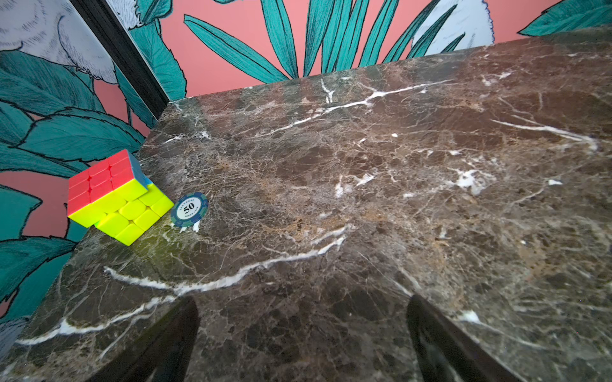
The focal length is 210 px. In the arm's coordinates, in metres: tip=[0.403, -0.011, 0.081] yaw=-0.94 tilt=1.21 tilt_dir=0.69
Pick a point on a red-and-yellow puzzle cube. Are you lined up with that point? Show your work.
Red-and-yellow puzzle cube: at (115, 199)
Going straight down, the gripper lands at: (316, 335)
Error right in the picture ≈ -0.167 m
Error up in the picture ≈ 0.091 m
Picture right, in the arm's axes = (cos(yaw), sin(yaw)) = (cos(-0.94), sin(-0.94)) = (0.590, -0.808)
Picture up, in the arm's axes = (-sin(yaw), cos(yaw)) = (0.808, 0.590)
Move = error right × picture right + error up × picture up = -0.167 × (0.590, -0.808) + 0.091 × (0.808, 0.590) = (-0.025, 0.189) m
New position = tip + move = (0.403, -0.011) + (-0.025, 0.189) = (0.378, 0.178) m
Distance to move = √((-0.025)² + 0.189²) = 0.191 m
Lined up (within 0.02 m)? 0.191 ≥ 0.02, so no
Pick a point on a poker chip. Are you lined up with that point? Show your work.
Poker chip: at (190, 208)
Going straight down, the gripper lands at: (316, 335)
Error right in the picture ≈ -0.127 m
Error up in the picture ≈ 0.109 m
Picture right, in the arm's axes = (cos(yaw), sin(yaw)) = (cos(-0.94), sin(-0.94)) = (0.590, -0.808)
Picture up, in the arm's axes = (-sin(yaw), cos(yaw)) = (0.808, 0.590)
Move = error right × picture right + error up × picture up = -0.127 × (0.590, -0.808) + 0.109 × (0.808, 0.590) = (0.013, 0.167) m
New position = tip + move = (0.403, -0.011) + (0.013, 0.167) = (0.416, 0.156) m
Distance to move = √(0.013² + 0.167²) = 0.168 m
Lined up (within 0.02 m)? 0.168 ≥ 0.02, so no
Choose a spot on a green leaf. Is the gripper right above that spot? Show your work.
Green leaf: at (226, 45)
Going straight down, the gripper lands at: (316, 335)
Error right in the picture ≈ -0.126 m
Error up in the picture ≈ 0.382 m
Picture right, in the arm's axes = (cos(yaw), sin(yaw)) = (cos(-0.94), sin(-0.94)) = (0.590, -0.808)
Picture up, in the arm's axes = (-sin(yaw), cos(yaw)) = (0.808, 0.590)
Move = error right × picture right + error up × picture up = -0.126 × (0.590, -0.808) + 0.382 × (0.808, 0.590) = (0.234, 0.327) m
New position = tip + move = (0.403, -0.011) + (0.234, 0.327) = (0.637, 0.316) m
Distance to move = √(0.234² + 0.327²) = 0.402 m
Lined up (within 0.02 m)? 0.402 ≥ 0.02, so no
